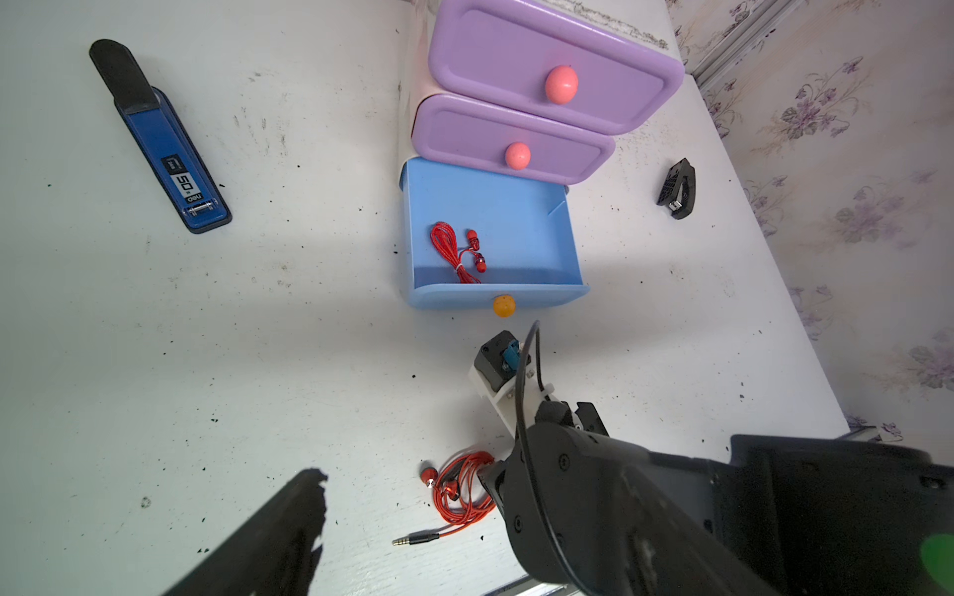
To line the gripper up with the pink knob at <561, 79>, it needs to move 0.066 meters to the right.
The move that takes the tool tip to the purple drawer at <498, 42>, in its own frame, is 0.019 meters to the right, 0.129 meters up and 0.214 meters forward.
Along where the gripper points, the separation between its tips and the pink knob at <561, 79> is 0.220 meters.
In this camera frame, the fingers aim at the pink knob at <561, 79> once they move up.
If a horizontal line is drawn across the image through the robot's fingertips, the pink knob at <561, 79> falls above it.
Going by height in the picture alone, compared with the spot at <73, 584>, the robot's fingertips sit higher.
